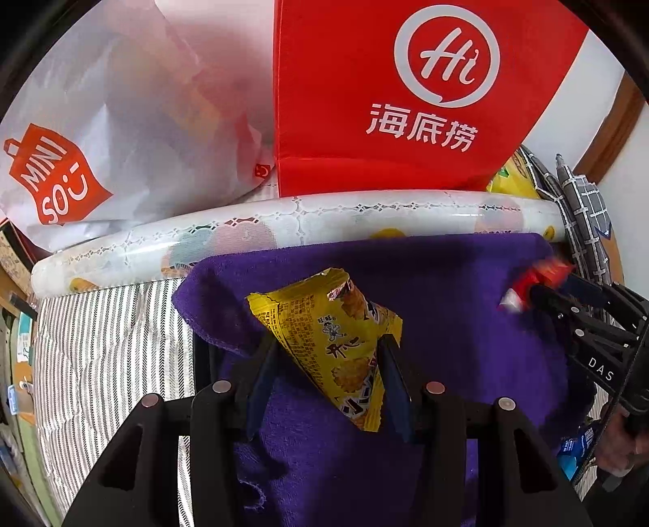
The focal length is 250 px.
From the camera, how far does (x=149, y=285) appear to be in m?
0.165

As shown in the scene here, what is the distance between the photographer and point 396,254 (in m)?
0.171

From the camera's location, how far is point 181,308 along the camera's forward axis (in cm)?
12.3

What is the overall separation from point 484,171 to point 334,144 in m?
0.153

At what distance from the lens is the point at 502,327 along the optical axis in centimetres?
18.0

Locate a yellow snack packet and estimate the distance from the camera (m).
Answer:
(333, 344), 0.091 m

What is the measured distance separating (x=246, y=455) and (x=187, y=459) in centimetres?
5.2

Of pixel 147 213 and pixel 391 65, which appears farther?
pixel 147 213

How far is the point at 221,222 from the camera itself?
142 mm

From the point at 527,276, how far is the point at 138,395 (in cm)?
33.0

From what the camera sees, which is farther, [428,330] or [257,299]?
[428,330]

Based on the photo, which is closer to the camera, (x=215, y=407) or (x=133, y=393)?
(x=215, y=407)

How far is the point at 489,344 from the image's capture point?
0.564 feet

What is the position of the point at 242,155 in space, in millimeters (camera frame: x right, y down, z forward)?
(-75, -104, 188)

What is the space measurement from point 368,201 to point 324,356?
0.368ft

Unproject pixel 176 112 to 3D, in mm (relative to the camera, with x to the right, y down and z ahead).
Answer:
(-93, -99, 105)

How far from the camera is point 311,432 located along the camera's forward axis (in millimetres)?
130

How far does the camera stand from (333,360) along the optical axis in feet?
0.309
